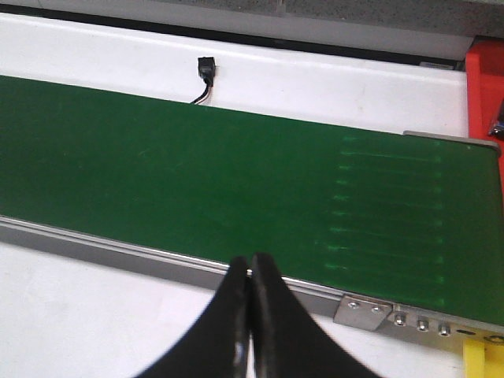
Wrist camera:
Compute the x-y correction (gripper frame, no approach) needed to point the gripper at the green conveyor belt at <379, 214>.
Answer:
The gripper should go 9.5 cm right and 5.8 cm down.
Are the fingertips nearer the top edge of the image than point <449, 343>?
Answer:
Yes.
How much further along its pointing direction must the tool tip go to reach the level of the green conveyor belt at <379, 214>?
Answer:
I'd say 17.2 cm.
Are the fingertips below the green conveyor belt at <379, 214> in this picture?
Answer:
Yes.
